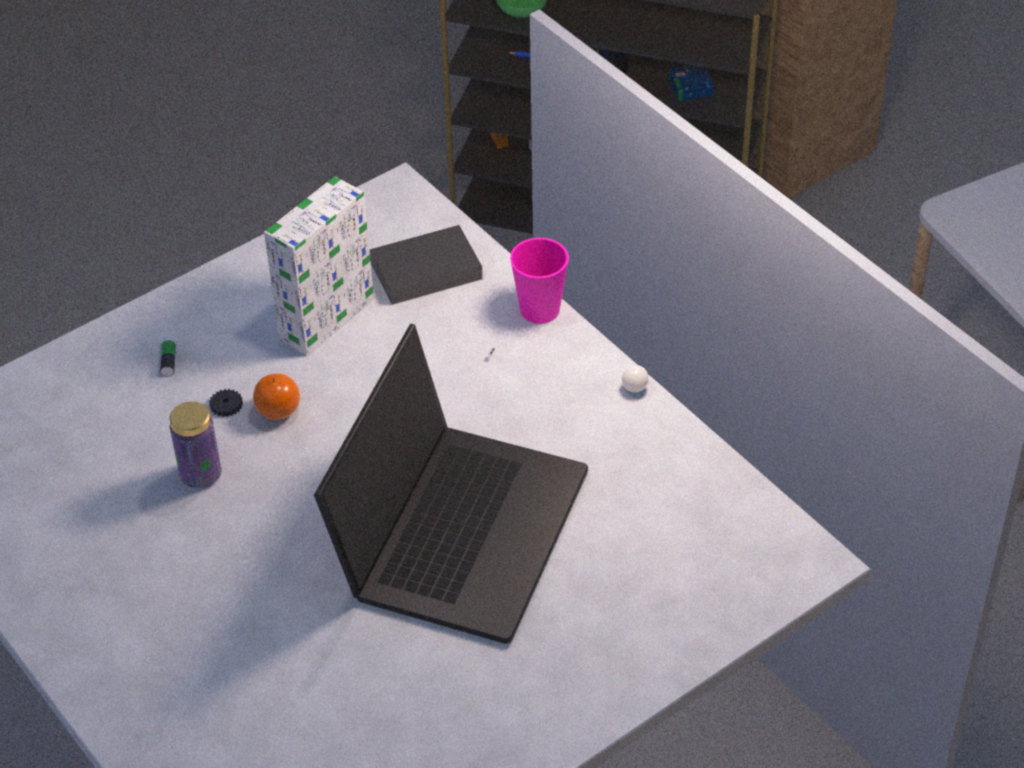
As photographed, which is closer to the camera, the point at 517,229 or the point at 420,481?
the point at 420,481

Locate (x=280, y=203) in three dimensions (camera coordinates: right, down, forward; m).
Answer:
(-0.524, -0.408, 4.716)

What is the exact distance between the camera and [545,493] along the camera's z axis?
291.0 centimetres

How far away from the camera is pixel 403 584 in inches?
110.36

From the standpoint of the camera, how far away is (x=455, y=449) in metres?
2.97

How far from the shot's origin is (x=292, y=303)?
3053 millimetres

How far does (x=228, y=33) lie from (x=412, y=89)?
1.697 ft

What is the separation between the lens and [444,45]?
14.147 feet

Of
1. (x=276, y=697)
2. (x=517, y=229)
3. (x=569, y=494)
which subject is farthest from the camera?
(x=517, y=229)

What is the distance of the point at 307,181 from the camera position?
4.77m

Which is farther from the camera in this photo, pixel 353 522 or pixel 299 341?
pixel 299 341

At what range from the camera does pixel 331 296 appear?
3.10m

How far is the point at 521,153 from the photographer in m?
4.60

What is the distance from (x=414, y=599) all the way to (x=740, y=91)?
6.096 feet

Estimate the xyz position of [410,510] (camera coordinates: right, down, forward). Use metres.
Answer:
(-0.141, 0.176, 2.893)

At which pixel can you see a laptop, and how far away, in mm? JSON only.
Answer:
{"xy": [441, 508], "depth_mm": 2893}

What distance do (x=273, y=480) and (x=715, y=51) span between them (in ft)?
5.39

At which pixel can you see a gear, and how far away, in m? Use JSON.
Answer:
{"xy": [226, 402], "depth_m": 3.056}

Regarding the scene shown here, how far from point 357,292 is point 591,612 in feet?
2.20
